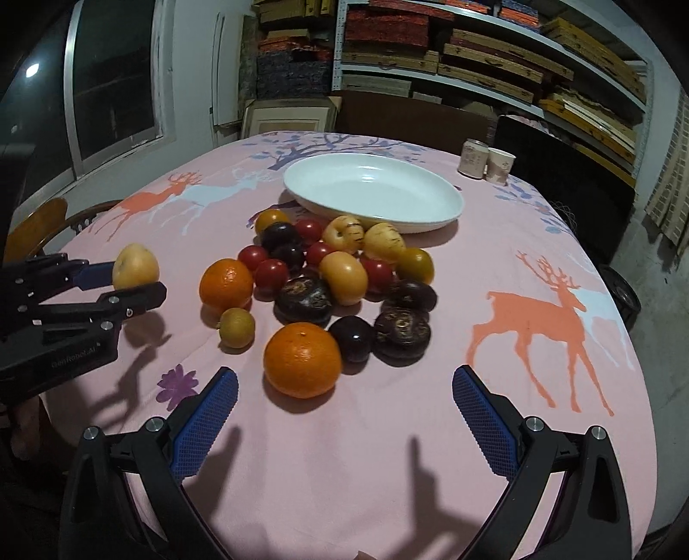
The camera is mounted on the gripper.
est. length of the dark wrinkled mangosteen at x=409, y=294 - 38 mm
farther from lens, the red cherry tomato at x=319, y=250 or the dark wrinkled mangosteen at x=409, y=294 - the red cherry tomato
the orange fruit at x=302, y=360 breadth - 45 mm
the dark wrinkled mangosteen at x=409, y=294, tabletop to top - 30 mm
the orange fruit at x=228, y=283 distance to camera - 180 mm
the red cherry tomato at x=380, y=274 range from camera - 216 mm
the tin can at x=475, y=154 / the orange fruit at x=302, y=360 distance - 592 mm
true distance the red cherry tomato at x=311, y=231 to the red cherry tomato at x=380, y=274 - 92 mm
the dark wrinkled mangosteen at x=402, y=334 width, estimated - 40 mm
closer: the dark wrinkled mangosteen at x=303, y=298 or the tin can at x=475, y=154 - the dark wrinkled mangosteen
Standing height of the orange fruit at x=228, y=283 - 34 mm
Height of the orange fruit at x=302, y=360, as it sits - 37 mm
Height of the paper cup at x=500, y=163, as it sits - 78 mm
